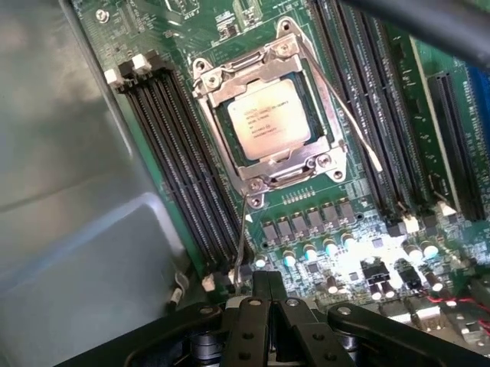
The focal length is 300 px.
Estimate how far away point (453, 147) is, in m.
0.169
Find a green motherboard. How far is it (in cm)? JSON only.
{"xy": [154, 31], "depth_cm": 18.6}
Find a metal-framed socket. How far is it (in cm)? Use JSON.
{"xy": [230, 73], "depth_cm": 18.1}
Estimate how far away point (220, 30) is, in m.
0.180
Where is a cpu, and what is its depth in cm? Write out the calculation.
Position in the image: (269, 118)
Endpoints: (256, 81), (279, 150)
Size in the image = √((279 − 256)² + (150 − 81)²) = 73 px
Real size ≈ 4.3 cm
Depth = focal length × real size / size in the image = 300 × 4.3 / 73 = 17.7 cm
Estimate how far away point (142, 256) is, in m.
0.181
